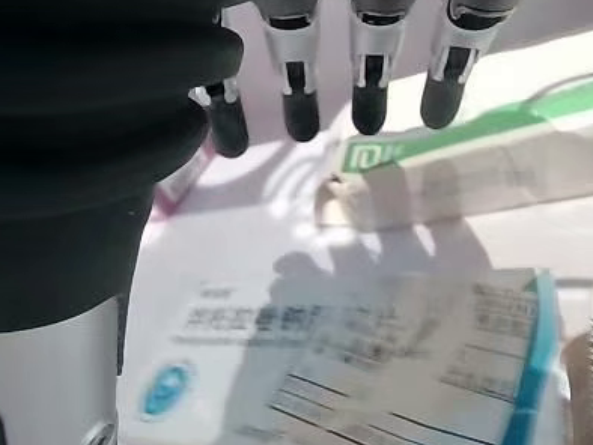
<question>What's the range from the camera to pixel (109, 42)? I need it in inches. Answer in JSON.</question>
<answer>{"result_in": 2.0}</answer>
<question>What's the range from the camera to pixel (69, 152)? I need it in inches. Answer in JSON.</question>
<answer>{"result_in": 2.2}</answer>
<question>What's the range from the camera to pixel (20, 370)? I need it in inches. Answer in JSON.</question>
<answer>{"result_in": 2.7}</answer>
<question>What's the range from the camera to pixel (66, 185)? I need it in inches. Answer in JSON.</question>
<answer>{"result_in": 2.2}</answer>
